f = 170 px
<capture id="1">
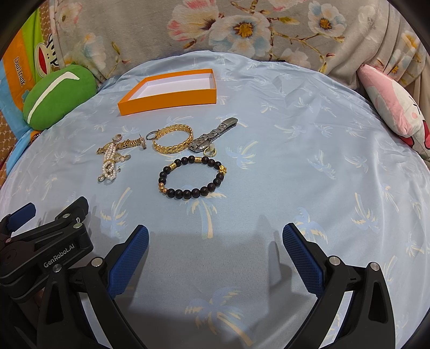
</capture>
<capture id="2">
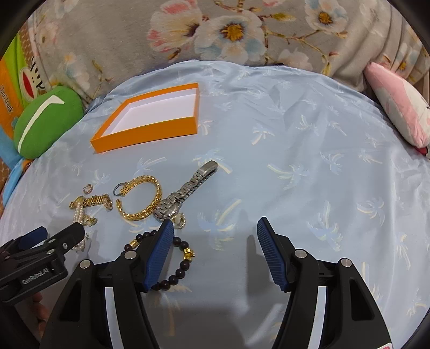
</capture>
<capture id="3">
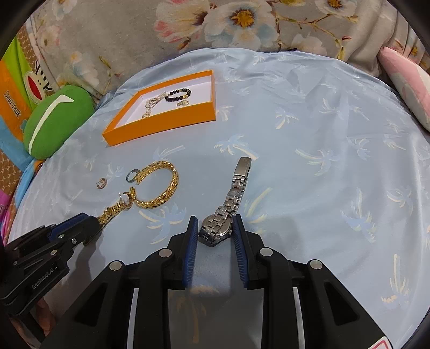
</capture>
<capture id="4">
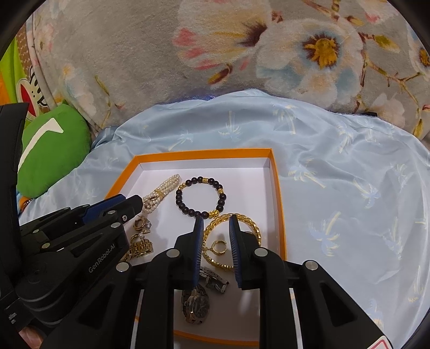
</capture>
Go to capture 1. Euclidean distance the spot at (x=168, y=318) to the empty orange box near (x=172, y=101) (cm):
32.9
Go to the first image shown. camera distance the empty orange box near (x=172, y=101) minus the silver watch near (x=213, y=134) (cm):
6.8
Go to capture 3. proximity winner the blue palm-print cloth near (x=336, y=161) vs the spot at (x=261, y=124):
blue palm-print cloth near (x=336, y=161)
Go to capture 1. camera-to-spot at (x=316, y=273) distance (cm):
6.0
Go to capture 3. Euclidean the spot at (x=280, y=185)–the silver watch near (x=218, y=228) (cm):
6.9
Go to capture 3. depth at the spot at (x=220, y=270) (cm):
10.9
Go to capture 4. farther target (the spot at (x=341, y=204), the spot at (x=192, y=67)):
spot at (x=192, y=67)
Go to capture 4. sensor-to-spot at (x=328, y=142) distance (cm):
19.0
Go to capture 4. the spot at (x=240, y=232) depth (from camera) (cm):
9.8
